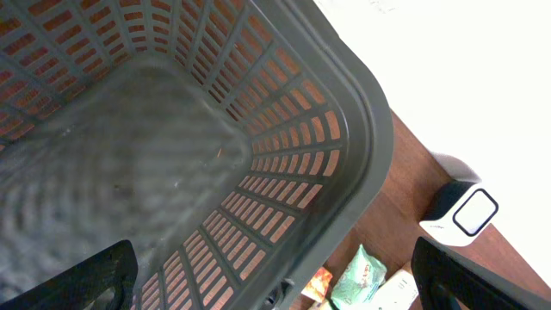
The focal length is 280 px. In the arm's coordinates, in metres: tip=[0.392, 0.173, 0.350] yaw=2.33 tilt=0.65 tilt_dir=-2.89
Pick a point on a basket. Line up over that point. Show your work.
Basket: at (195, 120)
Going straight down, the gripper lands at: (195, 199)
Gap right in the image ≈ -0.004 m
Gap up in the image ≈ 0.116 m
Image right, in the arm's axes = (cos(yaw), sin(yaw)) = (cos(2.33), sin(2.33)) = (-0.688, 0.725)
Image up, in the arm's axes = (-sin(yaw), cos(yaw)) = (-0.725, -0.688)
Move = gap right · image right + gap up · image up = -0.004 · (-0.688, 0.725) + 0.116 · (-0.725, -0.688) = (-0.081, -0.083) m
New position = tip + move = (0.392, 0.173) + (-0.081, -0.083) = (0.311, 0.090) m
Distance to move = √((-0.081)² + (-0.083)²) = 0.116 m
Lined up before the move (within 0.02 m)? 0.116 ≥ 0.02, so no
